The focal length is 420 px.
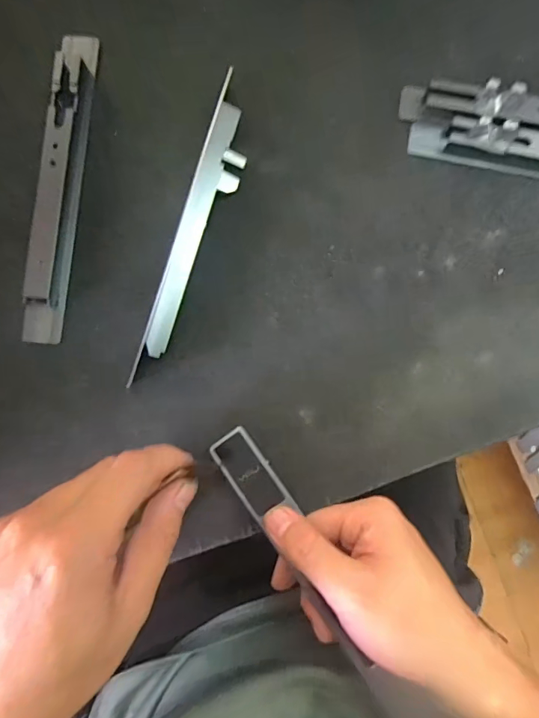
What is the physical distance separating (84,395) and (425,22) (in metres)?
0.371

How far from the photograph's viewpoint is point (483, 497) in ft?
3.233

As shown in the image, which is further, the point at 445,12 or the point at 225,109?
the point at 445,12

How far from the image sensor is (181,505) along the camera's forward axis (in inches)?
9.16

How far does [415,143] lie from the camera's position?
0.980ft

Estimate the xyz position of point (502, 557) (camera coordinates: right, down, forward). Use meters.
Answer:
(0.537, 0.458, 0.975)

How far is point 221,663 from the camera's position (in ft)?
1.097

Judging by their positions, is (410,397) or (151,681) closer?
(410,397)

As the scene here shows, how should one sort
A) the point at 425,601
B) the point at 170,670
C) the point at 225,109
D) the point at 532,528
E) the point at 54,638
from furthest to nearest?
1. the point at 532,528
2. the point at 170,670
3. the point at 225,109
4. the point at 425,601
5. the point at 54,638

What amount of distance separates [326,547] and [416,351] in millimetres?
141

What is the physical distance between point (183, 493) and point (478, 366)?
21.0 centimetres

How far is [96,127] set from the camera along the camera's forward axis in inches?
11.80

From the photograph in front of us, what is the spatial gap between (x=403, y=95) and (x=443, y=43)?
6.0cm

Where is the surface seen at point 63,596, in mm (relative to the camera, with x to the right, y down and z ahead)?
(-84, 97, 173)

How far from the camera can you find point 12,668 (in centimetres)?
16.9

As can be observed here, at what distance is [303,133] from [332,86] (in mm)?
43

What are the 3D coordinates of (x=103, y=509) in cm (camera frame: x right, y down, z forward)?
(-7.2, 6.6, 18.5)

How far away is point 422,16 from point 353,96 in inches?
3.43

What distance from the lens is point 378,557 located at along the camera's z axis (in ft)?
0.766

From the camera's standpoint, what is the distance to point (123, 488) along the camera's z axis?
0.634ft

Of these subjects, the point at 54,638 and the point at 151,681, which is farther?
the point at 151,681

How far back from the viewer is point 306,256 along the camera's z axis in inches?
11.77

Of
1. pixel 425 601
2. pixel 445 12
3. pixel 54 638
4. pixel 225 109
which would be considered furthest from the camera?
pixel 445 12
